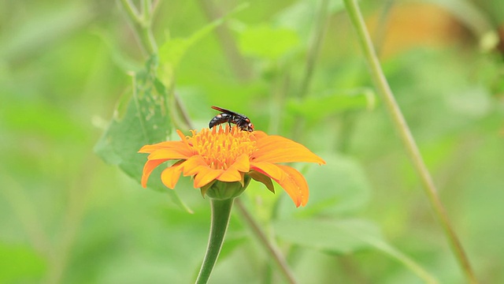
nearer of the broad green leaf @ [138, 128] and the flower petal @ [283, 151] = flower petal
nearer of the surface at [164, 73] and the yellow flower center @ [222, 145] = yellow flower center @ [222, 145]
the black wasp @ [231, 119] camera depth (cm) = 34.9
